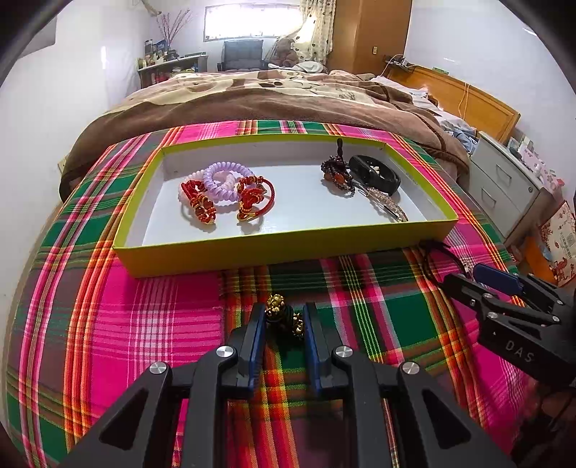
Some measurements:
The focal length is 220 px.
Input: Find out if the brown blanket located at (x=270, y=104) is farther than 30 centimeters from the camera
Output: yes
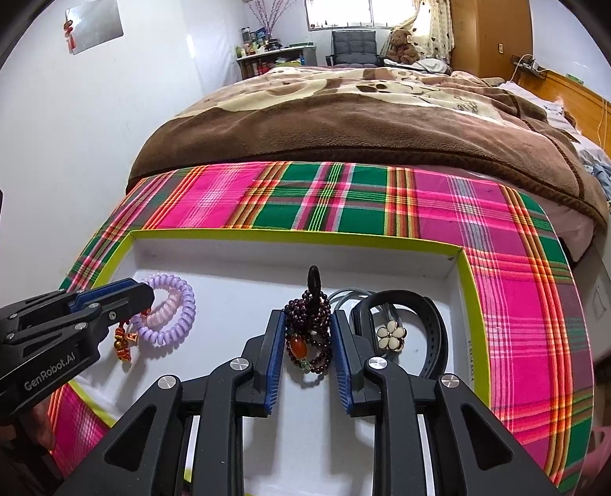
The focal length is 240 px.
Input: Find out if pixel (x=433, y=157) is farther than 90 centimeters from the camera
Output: no
